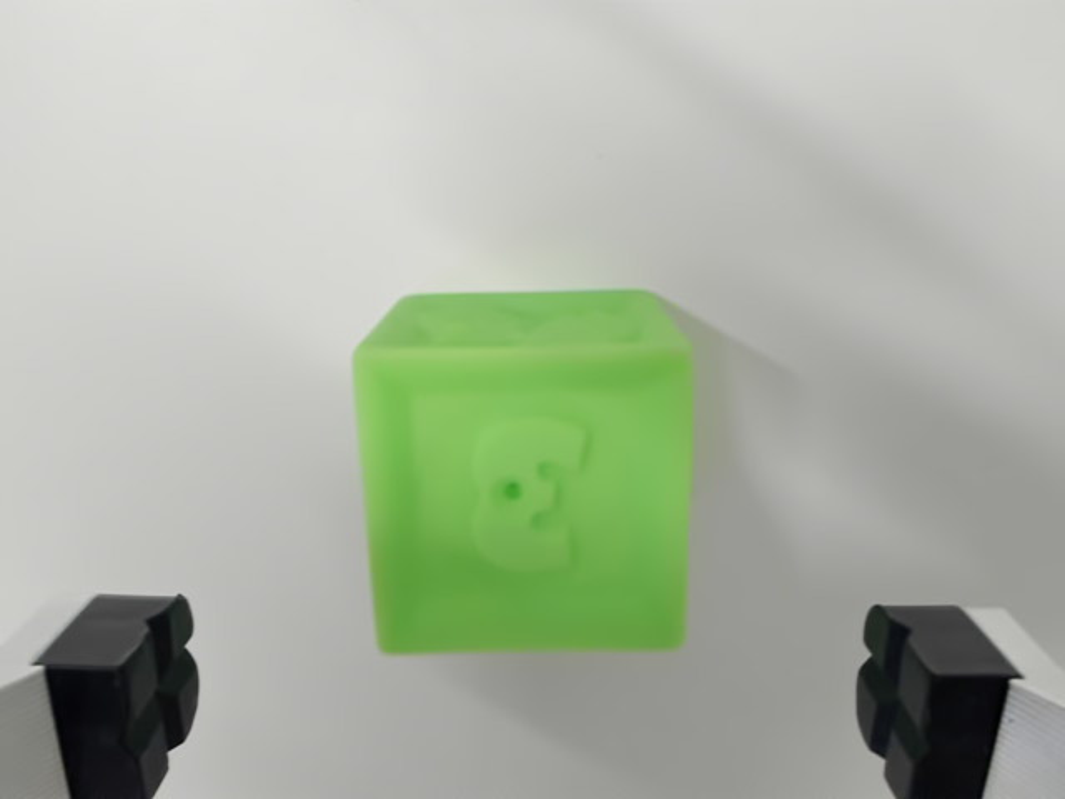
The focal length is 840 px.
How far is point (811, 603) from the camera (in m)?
0.20
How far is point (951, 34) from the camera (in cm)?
16.7
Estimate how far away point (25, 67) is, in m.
0.17
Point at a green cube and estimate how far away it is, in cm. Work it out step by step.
Pixel: (526, 416)
Opposite edges: (363, 473), (691, 469)
Span in pixels = sqrt((691 - 363)^2 + (473 - 469)^2) = 328 px
True span: about 5.3 cm
Depth = focal length * true span / span in pixels = 840 * 5.3 / 328 = 13.6 cm
